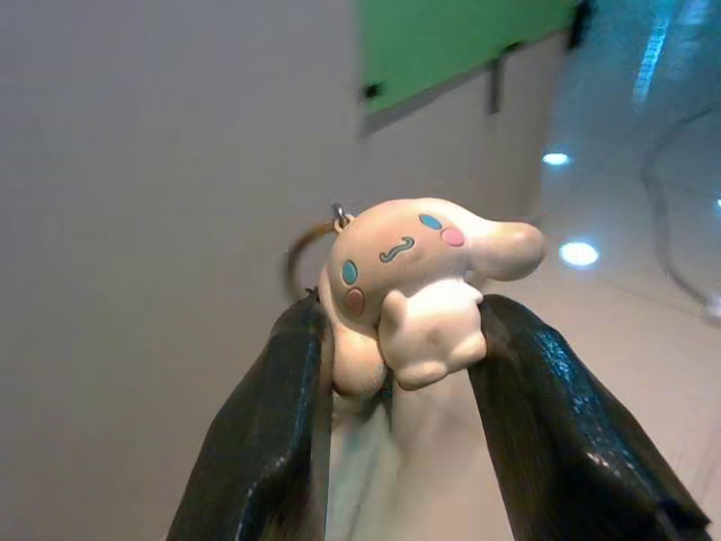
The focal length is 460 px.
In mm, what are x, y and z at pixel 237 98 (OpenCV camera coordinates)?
(-134, -180, 478)

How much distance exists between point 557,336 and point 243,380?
5.3 cm

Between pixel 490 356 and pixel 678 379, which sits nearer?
pixel 490 356

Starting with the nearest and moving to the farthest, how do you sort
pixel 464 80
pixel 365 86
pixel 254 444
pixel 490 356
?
pixel 254 444 → pixel 490 356 → pixel 365 86 → pixel 464 80

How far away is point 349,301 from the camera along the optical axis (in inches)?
3.71

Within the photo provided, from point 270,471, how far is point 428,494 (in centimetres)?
82.1

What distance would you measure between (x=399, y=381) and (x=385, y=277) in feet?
0.068

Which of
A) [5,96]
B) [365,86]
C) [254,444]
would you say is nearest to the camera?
[254,444]

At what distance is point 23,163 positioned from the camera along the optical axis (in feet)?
1.194

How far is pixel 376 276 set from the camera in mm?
92

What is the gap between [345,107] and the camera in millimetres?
592

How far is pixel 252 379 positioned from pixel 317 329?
0.70 inches

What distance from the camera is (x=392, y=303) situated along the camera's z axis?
0.089m

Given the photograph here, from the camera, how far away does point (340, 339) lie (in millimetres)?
95

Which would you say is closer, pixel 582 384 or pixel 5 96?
pixel 582 384

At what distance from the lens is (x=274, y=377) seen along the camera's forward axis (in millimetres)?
70

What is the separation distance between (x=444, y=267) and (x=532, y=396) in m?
0.034

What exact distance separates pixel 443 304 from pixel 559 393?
0.096 feet

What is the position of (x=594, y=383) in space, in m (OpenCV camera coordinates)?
(0.034, 0.017, 0.067)

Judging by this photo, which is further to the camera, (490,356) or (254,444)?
(490,356)

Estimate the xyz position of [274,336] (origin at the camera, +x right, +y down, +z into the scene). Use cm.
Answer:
(-1.7, 1.2, 8.5)

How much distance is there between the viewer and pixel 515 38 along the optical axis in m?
0.857

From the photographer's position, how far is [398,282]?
0.300 feet
